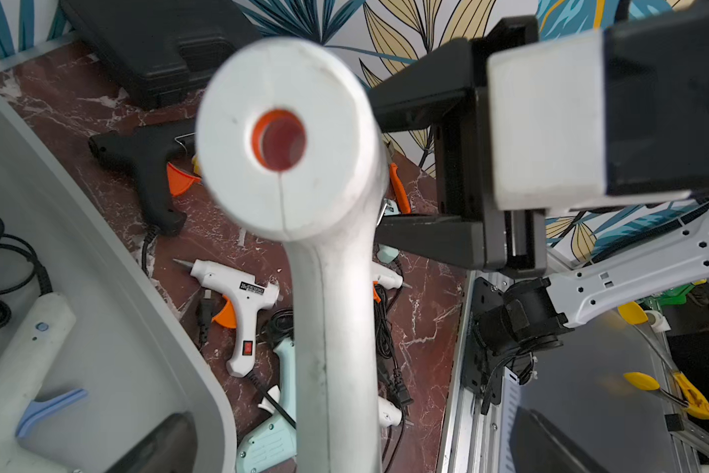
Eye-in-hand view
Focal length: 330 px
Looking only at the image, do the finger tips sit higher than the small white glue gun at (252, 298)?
no
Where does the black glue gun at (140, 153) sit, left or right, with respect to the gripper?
left
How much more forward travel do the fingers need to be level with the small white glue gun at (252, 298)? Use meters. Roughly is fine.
0.27 m
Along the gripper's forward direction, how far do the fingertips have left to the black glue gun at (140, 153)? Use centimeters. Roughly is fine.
35 cm
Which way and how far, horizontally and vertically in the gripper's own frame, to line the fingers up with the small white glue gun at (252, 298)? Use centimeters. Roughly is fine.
left by 12 cm / down by 16 cm
